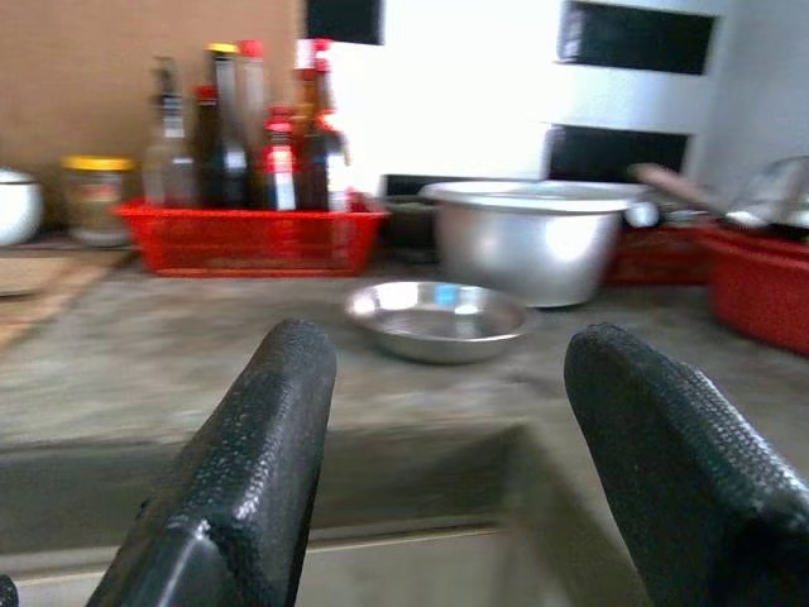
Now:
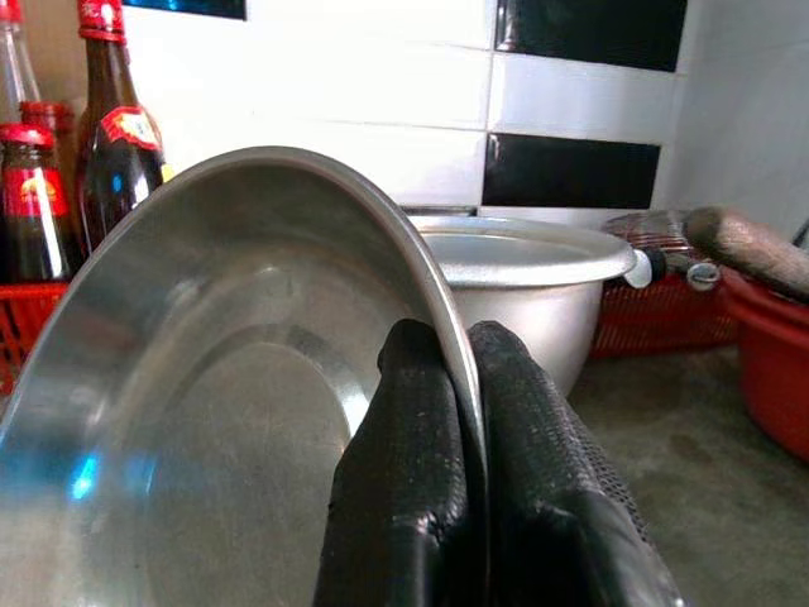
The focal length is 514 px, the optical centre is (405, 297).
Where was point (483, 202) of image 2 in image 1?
[547, 177]
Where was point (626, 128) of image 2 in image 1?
[664, 121]
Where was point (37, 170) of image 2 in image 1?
[285, 146]
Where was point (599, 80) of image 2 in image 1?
[643, 83]
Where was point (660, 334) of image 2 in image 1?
[668, 268]
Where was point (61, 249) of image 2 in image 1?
[292, 193]
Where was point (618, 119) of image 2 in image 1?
[658, 114]
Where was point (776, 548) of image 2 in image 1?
[695, 354]
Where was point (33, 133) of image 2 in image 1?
[282, 125]
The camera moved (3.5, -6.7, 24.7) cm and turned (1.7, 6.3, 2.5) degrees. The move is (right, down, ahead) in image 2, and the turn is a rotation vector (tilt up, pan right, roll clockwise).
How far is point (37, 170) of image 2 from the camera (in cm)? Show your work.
Same point in image 1: (285, 146)
Lens distortion: small
Without the rotation = (285, 146) rotated by (-1.7, -6.3, -2.5) degrees = (218, 164)
Disparity in x = 218 - 37 = 181 px
Pixels from centre = 218 - 405 = -187 px
Depth = (focal length * move right - pixels from centre * move ahead) / disparity = (514 * 3.5 - (-187) * 24.7) / 181 = (1799 - (-4618.9)) / 181 = 6417.9 / 181 = 35.5 cm
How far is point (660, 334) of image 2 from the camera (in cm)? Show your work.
Same point in image 1: (668, 268)
Lens distortion: small
Without the rotation = (668, 268) rotated by (-1.7, -6.3, -2.5) degrees = (599, 275)
Disparity in x = 599 - 660 = -61 px
Pixels from centre = 599 - 405 = 194 px
Depth = (focal length * move right - pixels from centre * move ahead) / disparity = (514 * 3.5 - 194 * 24.7) / (-61) = (1799 - 4791.8) / (-61) = -2992.8 / (-61) = 49.1 cm
